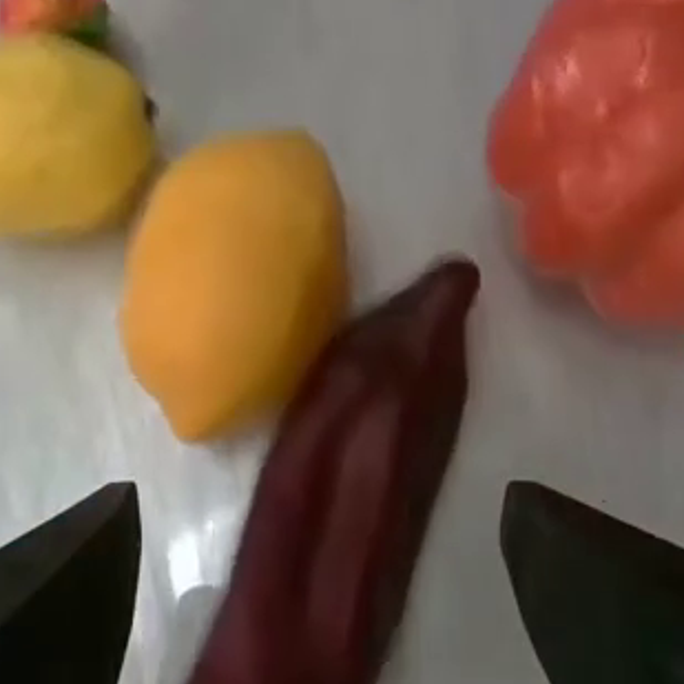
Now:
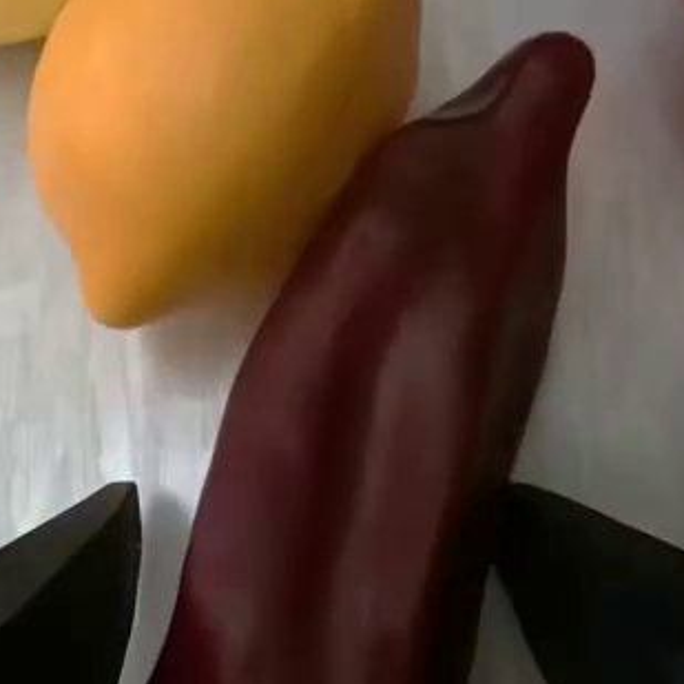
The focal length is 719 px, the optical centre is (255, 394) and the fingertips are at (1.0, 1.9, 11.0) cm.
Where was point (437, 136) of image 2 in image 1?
[383, 320]
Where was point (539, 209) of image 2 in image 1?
[446, 358]
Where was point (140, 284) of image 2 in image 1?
[207, 422]
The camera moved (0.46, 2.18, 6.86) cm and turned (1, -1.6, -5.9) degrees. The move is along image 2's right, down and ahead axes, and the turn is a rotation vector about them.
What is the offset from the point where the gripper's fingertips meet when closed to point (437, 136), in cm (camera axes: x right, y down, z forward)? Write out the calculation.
Match in image 1: (383, 320)
Lens distortion: small
With the camera's turn undone = (383, 320) rotated by (-1, 1.6, 5.9) degrees = (410, 347)
Shift in y = 347 - 136 = 211 px
Pixels from centre = 347 - 394 = -47 px
Depth = (focal length · move down - pixels from centre · move ahead) / shift = (719 · 2.18 - (-47) · 6.86) / 211 = (1567.42 - (-322.42)) / 211 = 1889.84 / 211 = 9.0 cm
Right of the camera = (x - centre x) · depth / focal length = (437 - 255) · 9.0 / 719 = 2.3 cm
Down from the camera = (y - centre y) · depth / focal length = (136 - 394) · 9.0 / 719 = -3.2 cm
Offset = (right, down, depth) - fingertips = (2.3, -3.2, 9.0) - (1.0, 1.9, 11.0) = (1.3, -5.1, -2.0) cm
Would the fingertips close on that exact spot? no
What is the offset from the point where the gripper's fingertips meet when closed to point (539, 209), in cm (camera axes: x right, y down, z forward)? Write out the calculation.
Match in image 1: (446, 358)
Lens distortion: small
With the camera's turn undone = (446, 358) rotated by (-1, 1.6, 5.9) degrees = (470, 391)
Shift in y = 391 - 209 = 182 px
Pixels from centre = 391 - 394 = -3 px
Depth = (focal length · move down - pixels from centre · move ahead) / shift = (719 · 2.18 - (-3) · 6.86) / 182 = (1567.42 - (-20.58)) / 182 = 1588 / 182 = 8.7 cm
Right of the camera = (x - centre x) · depth / focal length = (539 - 255) · 8.7 / 719 = 3.4 cm
Down from the camera = (y - centre y) · depth / focal length = (209 - 394) · 8.7 / 719 = -2.2 cm
Offset = (right, down, depth) - fingertips = (3.4, -2.2, 8.7) - (1.0, 1.9, 11.0) = (2.4, -4.1, -2.3) cm
Would the fingertips close on that exact spot? no
